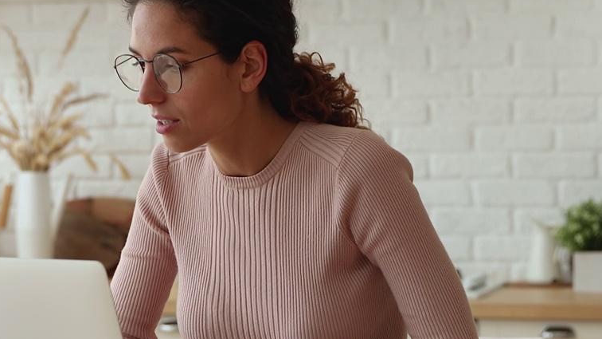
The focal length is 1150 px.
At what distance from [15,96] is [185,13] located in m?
2.14

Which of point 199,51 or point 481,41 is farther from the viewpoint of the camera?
point 481,41

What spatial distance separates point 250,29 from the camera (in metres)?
1.72

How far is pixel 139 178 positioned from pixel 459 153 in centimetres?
100

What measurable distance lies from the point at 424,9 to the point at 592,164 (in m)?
0.67

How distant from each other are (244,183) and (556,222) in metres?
1.83

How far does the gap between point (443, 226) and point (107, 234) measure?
102cm

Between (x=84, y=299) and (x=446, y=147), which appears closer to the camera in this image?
(x=84, y=299)

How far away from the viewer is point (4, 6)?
12.0 ft

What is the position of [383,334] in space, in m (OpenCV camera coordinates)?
(0.13, 0.25, 1.76)

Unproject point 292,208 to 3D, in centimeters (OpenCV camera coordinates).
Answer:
(-1, 6, 174)

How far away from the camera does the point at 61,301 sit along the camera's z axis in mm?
1267

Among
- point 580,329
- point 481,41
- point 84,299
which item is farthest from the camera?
point 481,41

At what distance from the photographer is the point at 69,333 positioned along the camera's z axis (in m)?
1.27

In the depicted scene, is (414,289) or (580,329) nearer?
(414,289)

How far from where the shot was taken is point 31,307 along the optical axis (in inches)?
50.7

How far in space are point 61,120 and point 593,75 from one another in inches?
64.1

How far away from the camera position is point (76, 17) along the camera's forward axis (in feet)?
11.9

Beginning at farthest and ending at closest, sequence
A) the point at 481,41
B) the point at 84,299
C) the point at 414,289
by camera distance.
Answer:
the point at 481,41 > the point at 414,289 > the point at 84,299

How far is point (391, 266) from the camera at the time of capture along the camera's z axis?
64.7 inches

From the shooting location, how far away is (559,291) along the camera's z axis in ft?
10.3

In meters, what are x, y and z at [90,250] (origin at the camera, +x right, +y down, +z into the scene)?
(-0.63, 0.24, 3.45)

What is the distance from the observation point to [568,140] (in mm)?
3373
